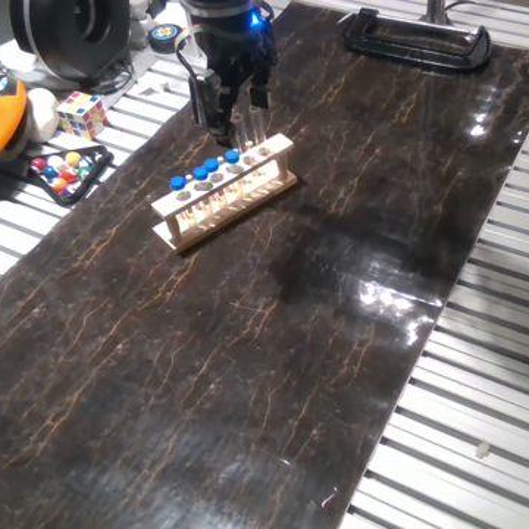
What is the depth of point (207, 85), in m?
0.722
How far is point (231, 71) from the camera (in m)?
0.755
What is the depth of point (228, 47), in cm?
71.9
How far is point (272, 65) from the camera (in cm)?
83.2
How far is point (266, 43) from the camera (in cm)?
80.8
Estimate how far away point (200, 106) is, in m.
0.744
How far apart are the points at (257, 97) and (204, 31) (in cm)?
15.3
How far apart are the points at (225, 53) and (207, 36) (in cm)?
2.5
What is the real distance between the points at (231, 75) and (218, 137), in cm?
7.4
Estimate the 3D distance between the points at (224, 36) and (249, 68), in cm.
8.1
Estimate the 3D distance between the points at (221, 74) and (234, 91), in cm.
2.9
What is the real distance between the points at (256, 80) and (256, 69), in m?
0.040
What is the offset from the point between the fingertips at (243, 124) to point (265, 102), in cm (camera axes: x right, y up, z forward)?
2.6, 3.1, 1.7
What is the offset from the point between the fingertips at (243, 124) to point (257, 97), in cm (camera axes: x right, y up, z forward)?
1.6, 3.7, 1.8
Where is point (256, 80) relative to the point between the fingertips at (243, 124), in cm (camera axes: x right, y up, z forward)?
1.7, 5.4, -0.1
